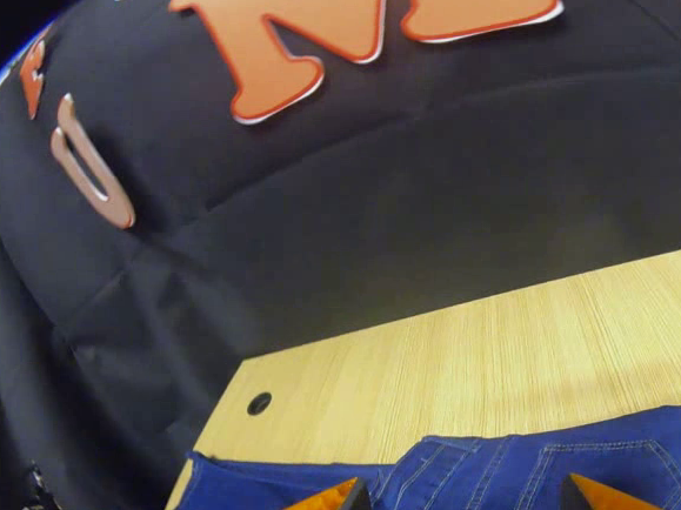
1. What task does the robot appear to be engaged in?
Handling or folding a garment
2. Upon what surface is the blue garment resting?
On the light wooden table
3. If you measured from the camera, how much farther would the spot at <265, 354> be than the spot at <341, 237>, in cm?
21.3 centimetres
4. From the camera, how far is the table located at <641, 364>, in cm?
28.2 centimetres
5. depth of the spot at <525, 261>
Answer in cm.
45.3 centimetres
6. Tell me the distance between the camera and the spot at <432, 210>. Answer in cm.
44.8 centimetres
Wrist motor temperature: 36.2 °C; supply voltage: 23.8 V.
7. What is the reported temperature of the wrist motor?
36.2 °C
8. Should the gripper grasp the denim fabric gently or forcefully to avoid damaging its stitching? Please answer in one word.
Gently
